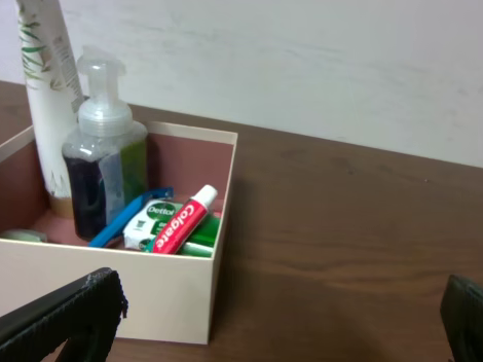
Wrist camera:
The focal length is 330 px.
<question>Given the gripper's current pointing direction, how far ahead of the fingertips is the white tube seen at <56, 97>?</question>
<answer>19.6 cm</answer>
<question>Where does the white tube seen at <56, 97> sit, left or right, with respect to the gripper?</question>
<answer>left</answer>
